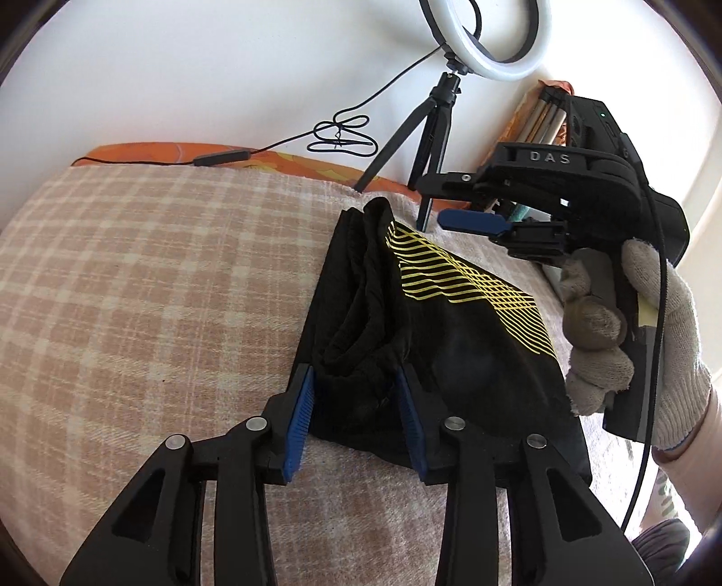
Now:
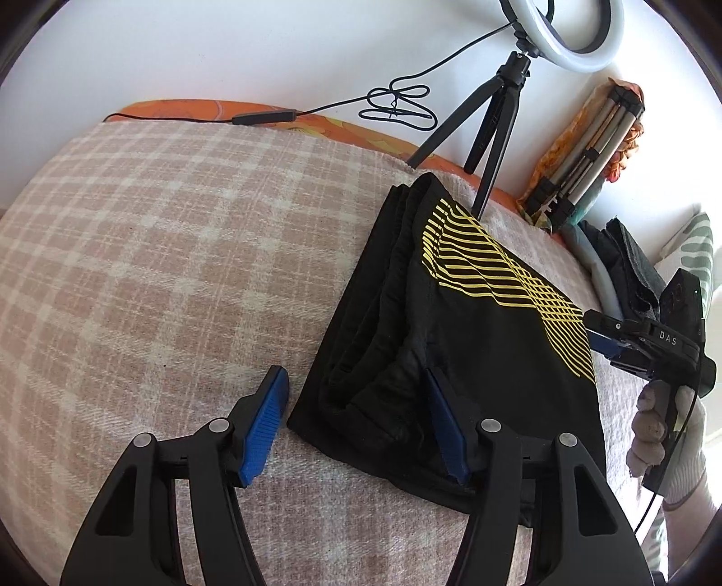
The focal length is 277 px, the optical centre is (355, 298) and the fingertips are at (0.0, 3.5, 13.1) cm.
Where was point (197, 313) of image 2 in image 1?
[187, 334]
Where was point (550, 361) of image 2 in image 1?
[508, 343]
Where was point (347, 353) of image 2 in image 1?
[327, 351]
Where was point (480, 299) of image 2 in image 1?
[432, 300]
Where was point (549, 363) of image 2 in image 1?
[507, 346]
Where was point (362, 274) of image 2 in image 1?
[326, 289]
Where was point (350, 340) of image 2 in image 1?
[329, 341]
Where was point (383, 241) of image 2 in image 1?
[340, 259]
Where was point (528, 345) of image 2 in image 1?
[483, 332]
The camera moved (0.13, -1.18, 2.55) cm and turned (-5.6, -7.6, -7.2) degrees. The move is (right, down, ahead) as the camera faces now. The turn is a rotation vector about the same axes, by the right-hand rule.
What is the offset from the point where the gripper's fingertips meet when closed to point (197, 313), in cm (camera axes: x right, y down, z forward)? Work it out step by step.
Match in image 1: (187, 334)
Lens distortion: too large to triangulate
Estimated depth ≈ 12.1 cm
Right of the camera ≈ -7.8 cm
Down from the camera ≈ 0.7 cm
From the fingertips = (right, down, depth) - fingertips = (-7.8, 0.7, 12.1) - (0.0, 3.5, 13.1) = (-7.8, -2.8, -1.0) cm
Between the fingers? no
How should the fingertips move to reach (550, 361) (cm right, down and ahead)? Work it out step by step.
Match in image 1: (508, 343)
Lens distortion: too large to triangulate
Estimated depth ≈ 17.4 cm
Right of the camera ≈ 15.3 cm
Down from the camera ≈ 4.9 cm
From the fingertips = (right, down, depth) - fingertips = (15.3, 4.9, 17.4) - (0.0, 3.5, 13.1) = (15.3, 1.4, 4.3) cm
Between the fingers? no
